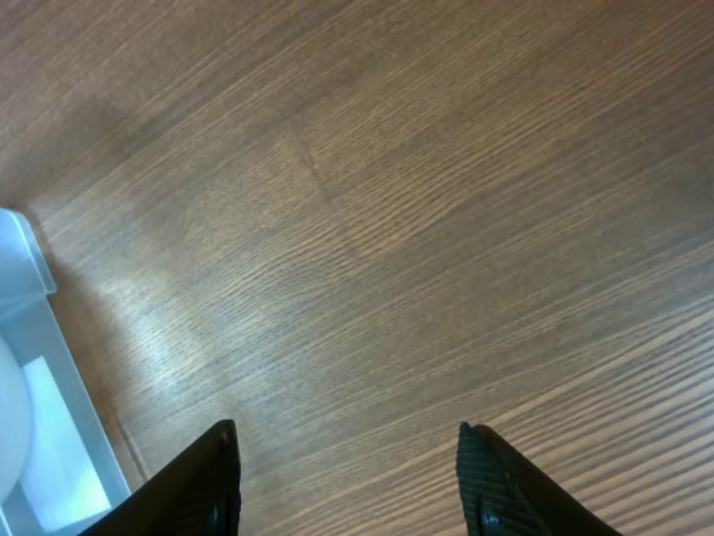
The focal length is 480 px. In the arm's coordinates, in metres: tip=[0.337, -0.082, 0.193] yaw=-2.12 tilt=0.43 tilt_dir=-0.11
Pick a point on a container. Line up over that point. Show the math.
Container: pixel (3, 463)
Going straight down, the gripper lands at: (426, 309)
Offset right in the image ≈ -0.267 m
Offset up in the image ≈ -0.102 m
Image right, in the arm's axes = (cos(yaw), sin(yaw)) = (cos(-2.12), sin(-2.12)) = (-0.522, -0.853)
Image up, in the arm's axes = (-sin(yaw), cos(yaw)) = (0.853, -0.522)
Move = offset right × image right + offset up × image up = -0.267 × (-0.522, -0.853) + (-0.102) × (0.853, -0.522) = (0.052, 0.281) m
New position = tip + move = (0.337, -0.082) + (0.052, 0.281) = (0.389, 0.199) m
Length of the move = √(0.052² + 0.281²) = 0.286 m
Lined up before the move (within 0.02 m)? 0.286 ≥ 0.02, so no
